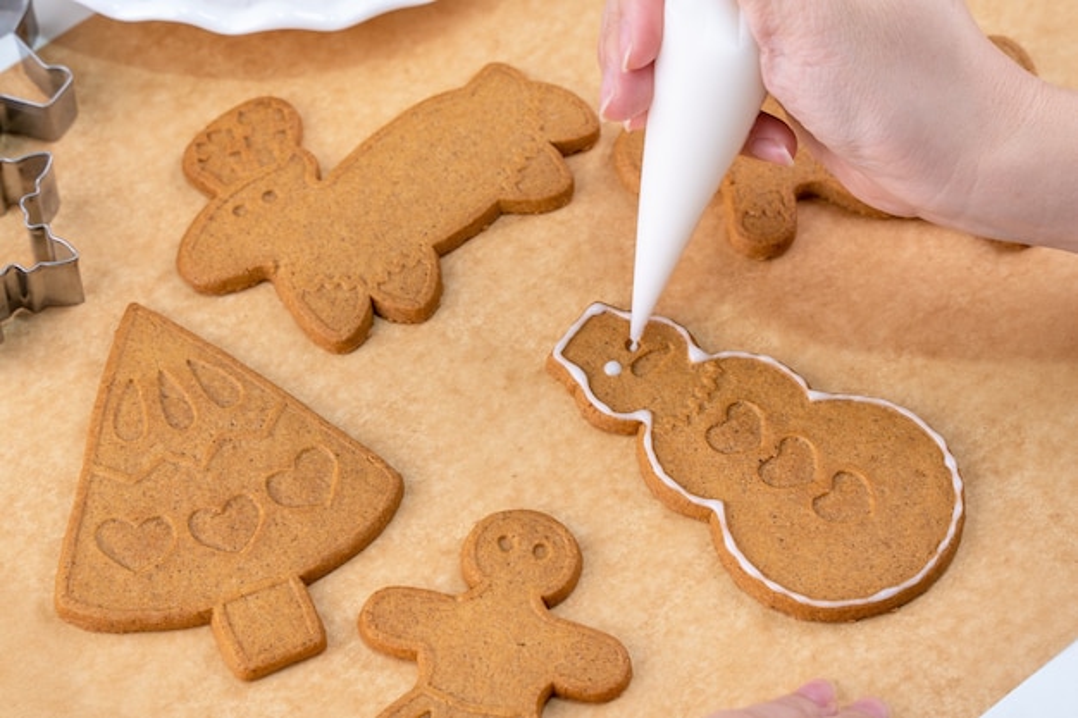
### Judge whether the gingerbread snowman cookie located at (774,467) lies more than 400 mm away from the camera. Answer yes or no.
Yes.

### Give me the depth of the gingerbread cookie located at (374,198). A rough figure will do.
Roughly 53 cm.

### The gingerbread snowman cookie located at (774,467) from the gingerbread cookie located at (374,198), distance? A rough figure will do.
Roughly 11 cm.

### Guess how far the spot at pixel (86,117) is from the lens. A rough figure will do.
Roughly 55 cm.

